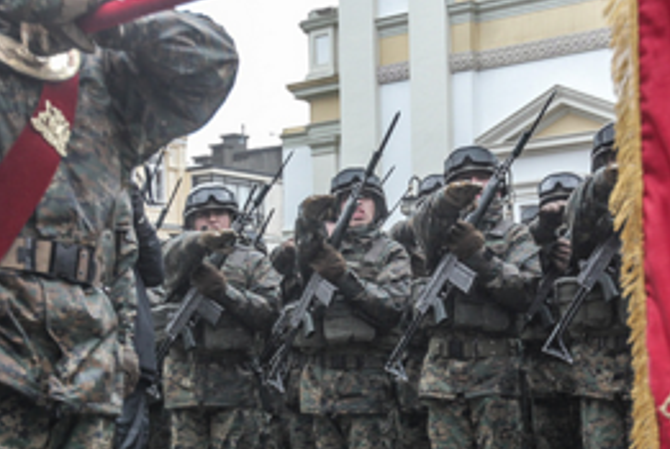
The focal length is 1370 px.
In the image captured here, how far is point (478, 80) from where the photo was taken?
2061 centimetres

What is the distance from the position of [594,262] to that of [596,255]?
0.05 metres

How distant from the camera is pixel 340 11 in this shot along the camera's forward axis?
73.0 ft

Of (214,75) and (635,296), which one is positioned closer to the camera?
(635,296)

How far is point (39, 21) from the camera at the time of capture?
10.5 feet

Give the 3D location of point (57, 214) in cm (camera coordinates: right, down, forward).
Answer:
(-64, -2, 328)

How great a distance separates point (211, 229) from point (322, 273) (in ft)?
2.58

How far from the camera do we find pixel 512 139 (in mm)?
19974

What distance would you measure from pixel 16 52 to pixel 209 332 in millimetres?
4186

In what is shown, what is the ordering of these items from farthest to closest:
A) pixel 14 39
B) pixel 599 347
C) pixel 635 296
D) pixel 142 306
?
pixel 599 347 > pixel 142 306 > pixel 14 39 > pixel 635 296

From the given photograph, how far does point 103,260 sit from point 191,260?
3800mm

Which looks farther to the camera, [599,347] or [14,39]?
[599,347]

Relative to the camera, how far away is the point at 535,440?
7.68 m

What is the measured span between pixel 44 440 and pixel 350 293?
396 centimetres

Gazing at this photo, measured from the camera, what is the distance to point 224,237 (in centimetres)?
670

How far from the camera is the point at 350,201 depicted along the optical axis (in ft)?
24.6

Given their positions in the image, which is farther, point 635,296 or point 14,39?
point 14,39

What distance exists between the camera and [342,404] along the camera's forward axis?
708cm

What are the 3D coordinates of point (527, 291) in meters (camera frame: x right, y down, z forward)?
(0.94, 0.33, 6.64)

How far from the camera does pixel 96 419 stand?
128 inches

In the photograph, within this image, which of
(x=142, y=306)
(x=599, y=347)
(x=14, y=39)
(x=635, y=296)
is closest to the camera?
(x=635, y=296)

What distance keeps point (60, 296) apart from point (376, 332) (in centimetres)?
405

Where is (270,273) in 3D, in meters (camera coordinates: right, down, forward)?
(-0.37, 0.28, 7.96)
